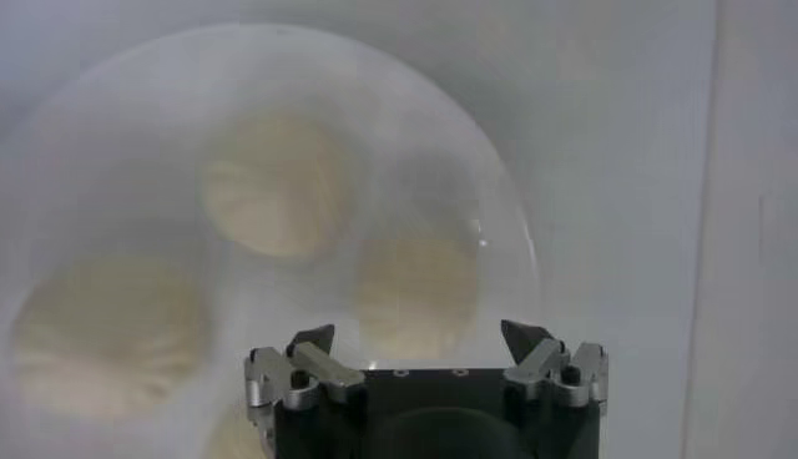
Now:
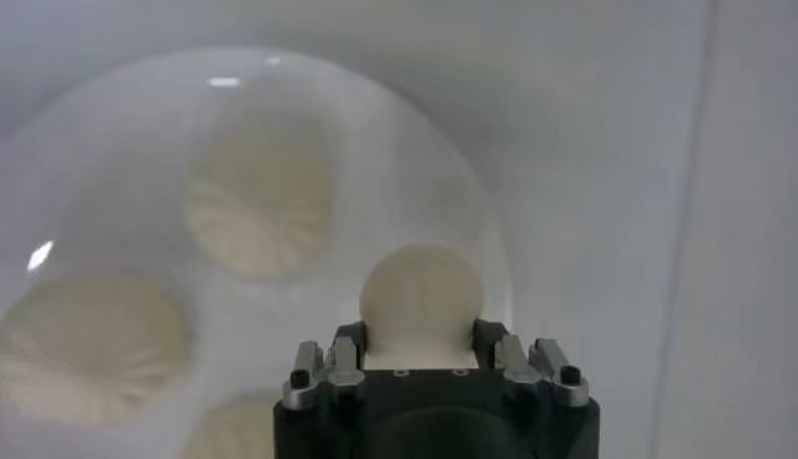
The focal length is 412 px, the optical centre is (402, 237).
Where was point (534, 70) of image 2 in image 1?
[553, 43]
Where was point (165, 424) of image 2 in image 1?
[187, 416]
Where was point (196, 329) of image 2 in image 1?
[217, 317]
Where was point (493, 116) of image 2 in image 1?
[513, 91]
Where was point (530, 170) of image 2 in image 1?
[553, 146]
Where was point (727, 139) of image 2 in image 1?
[753, 110]
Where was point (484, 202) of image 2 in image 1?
[509, 178]
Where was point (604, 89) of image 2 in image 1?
[625, 61]
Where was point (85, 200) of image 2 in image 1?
[100, 183]
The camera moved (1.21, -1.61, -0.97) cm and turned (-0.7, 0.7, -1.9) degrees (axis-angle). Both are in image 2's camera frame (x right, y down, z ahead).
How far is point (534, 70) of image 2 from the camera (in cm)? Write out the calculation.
Match in image 1: (553, 43)
Lens distortion: small
Without the rotation = (553, 43) rotated by (0.7, -0.7, 1.9) degrees = (555, 43)
Disparity in y = 43 - 70 = -27 px
Pixels from centre = 43 - 237 = -194 px
Depth = (focal length · move down - pixels from centre · move ahead) / disparity = (412 · (-1.61) - (-194) · (-0.97)) / (-27) = (-663.32 - 188.18) / (-27) = -851.5 / (-27) = 31.5 cm
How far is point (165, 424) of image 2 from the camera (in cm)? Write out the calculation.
Match in image 1: (187, 416)
Lens distortion: small
Without the rotation = (187, 416) rotated by (0.7, -0.7, 1.9) degrees = (176, 404)
Disparity in y = 404 - 424 = -20 px
Pixels from centre = 404 - 237 = 167 px
Depth = (focal length · move down - pixels from centre · move ahead) / disparity = (412 · (-1.61) - 167 · (-0.97)) / (-20) = (-663.32 - (-161.99)) / (-20) = -501.33 / (-20) = 25.1 cm
